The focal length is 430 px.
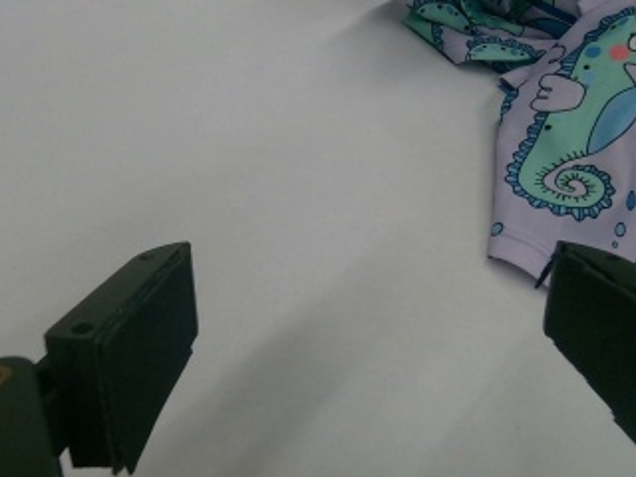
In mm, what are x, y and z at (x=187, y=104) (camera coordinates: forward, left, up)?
(206, 62, 64)

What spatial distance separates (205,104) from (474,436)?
0.589ft

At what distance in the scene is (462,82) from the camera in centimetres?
24.3

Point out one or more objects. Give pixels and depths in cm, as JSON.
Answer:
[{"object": "seahorse-print cloth", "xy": [601, 150], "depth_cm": 18.8}]

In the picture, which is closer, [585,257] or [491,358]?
[585,257]

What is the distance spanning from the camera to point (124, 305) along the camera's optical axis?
6.9 cm

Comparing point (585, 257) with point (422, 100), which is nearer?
point (585, 257)

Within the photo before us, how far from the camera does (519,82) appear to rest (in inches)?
8.89

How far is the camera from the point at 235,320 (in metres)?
0.15

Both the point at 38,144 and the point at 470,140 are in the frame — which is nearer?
the point at 38,144

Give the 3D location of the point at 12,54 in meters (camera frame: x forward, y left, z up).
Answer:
(0.211, 0.150, 0.090)

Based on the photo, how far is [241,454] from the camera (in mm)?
124

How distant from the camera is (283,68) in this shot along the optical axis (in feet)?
0.76

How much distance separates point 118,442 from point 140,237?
108mm

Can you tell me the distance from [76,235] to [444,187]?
0.15 metres

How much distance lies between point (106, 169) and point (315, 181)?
87 mm

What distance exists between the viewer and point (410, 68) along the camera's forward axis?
24.5 centimetres

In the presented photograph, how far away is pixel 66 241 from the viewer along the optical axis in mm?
157
